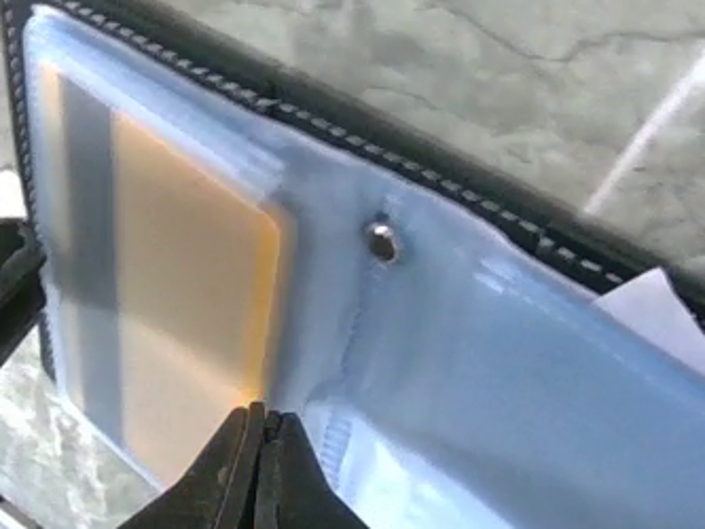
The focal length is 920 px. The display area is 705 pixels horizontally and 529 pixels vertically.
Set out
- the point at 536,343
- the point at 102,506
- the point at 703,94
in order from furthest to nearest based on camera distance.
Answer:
the point at 102,506 > the point at 536,343 > the point at 703,94

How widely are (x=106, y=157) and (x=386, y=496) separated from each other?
7.2 cm

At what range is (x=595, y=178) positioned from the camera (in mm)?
113

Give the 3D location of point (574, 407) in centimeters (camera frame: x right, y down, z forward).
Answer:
(2.9, 1.9, 12.2)

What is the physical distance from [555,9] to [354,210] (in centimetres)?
4.0

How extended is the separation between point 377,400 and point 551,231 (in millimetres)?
43

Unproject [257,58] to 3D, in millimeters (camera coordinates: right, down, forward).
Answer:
(-14, -30, 136)

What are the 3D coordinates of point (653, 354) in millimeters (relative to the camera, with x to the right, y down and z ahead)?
(37, 11, 114)

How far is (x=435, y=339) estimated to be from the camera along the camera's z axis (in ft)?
0.43

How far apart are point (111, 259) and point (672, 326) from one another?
0.10m

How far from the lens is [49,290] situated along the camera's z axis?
18.1 centimetres

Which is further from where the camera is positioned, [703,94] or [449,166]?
[449,166]

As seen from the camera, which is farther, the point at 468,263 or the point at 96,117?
the point at 96,117

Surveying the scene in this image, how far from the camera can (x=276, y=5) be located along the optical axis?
0.13m

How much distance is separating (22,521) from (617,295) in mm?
237

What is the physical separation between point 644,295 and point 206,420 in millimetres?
87

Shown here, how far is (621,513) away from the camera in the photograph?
12.4cm

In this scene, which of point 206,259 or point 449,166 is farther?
point 206,259

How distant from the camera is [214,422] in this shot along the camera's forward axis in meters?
0.17

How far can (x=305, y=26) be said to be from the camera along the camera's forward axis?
0.13 metres

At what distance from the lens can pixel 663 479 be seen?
0.12m

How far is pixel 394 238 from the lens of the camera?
0.427ft

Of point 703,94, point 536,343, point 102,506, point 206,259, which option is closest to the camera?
point 703,94
